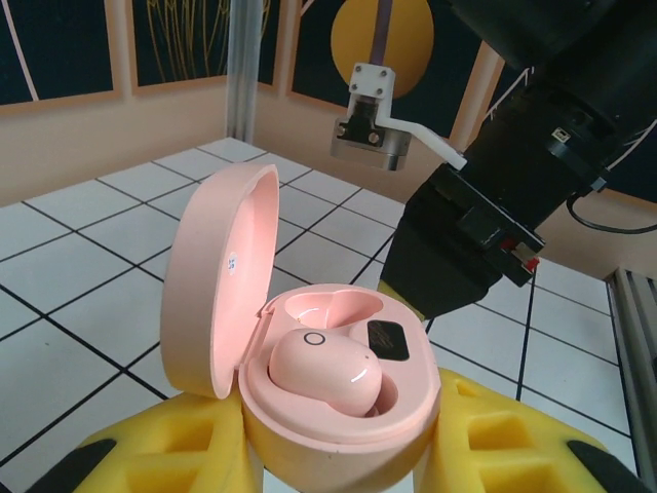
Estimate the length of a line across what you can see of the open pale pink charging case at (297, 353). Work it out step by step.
True size ≈ 5.6 cm
Endpoints: (178, 228), (408, 471)
Size in the image = √((408 − 178)² + (471 − 228)²) = 335 px
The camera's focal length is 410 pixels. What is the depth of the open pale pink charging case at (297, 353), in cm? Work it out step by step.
Distance = focal length × true size ÷ size in the image = 410 × 5.6 ÷ 335 = 6.9 cm
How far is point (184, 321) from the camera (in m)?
0.06
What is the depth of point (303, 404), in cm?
6.9
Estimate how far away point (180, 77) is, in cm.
66.9
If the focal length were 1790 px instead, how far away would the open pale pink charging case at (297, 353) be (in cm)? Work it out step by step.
Distance = focal length × true size ÷ size in the image = 1790 × 5.6 ÷ 335 = 29.9 cm
